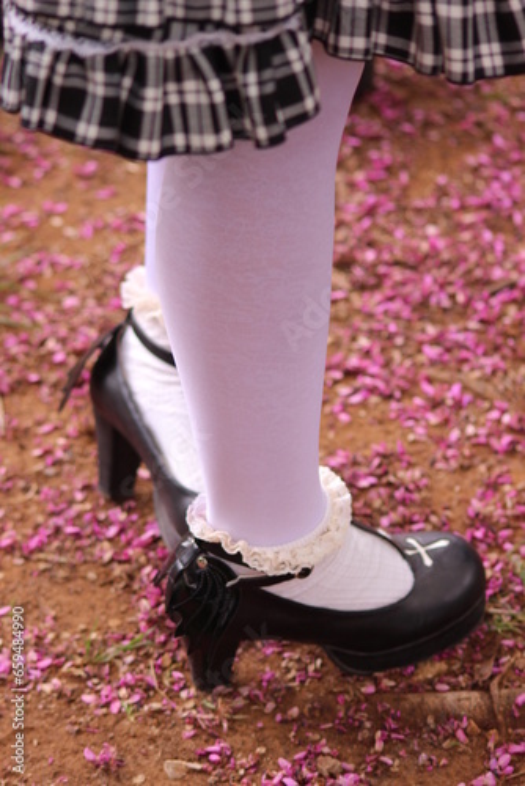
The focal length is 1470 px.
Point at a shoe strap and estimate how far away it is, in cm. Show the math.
Location: (206, 550)
Edges: (168, 557), (305, 577)
Apparent size = √((305 − 168)² + (577 − 557)²) = 138 px
True size ≈ 9.4 cm
Depth = focal length × true size / apparent size = 1470 × 9.4 / 138 = 100.1 cm
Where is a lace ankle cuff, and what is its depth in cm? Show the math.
Location: (285, 550)
Edges: (195, 536), (349, 524)
Apparent size = √((349 − 195)² + (536 − 524)²) = 154 px
True size ≈ 10.4 cm
Depth = focal length × true size / apparent size = 1470 × 10.4 / 154 = 99.3 cm
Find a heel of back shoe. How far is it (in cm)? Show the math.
Location: (115, 461)
Edges: (99, 412), (124, 500)
Apparent size = √((124 − 99)² + (500 − 412)²) = 91 px
True size ≈ 7.7 cm
Depth = focal length × true size / apparent size = 1470 × 7.7 / 91 = 124.4 cm
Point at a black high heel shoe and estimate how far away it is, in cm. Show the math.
Location: (341, 634)
Edges: (168, 615), (483, 602)
Apparent size = √((483 − 168)² + (615 − 602)²) = 315 px
True size ≈ 22.6 cm
Depth = focal length × true size / apparent size = 1470 × 22.6 / 315 = 105.5 cm
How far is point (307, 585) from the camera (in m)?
1.027
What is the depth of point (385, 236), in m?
1.612
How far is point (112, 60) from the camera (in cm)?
76.1
